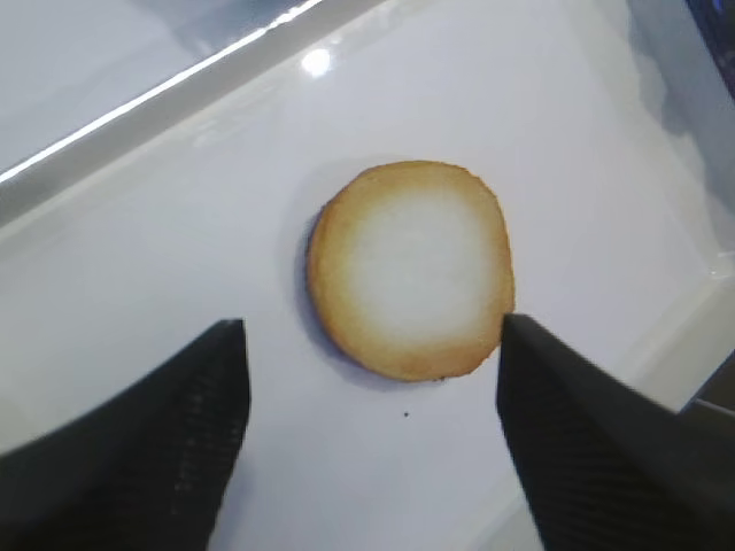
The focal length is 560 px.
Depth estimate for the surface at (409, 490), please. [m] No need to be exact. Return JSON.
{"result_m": 0.26}

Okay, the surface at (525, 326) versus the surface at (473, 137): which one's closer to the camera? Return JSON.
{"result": "surface at (525, 326)"}

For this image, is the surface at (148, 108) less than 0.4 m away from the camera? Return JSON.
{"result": true}

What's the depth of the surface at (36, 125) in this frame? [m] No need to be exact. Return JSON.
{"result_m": 0.20}

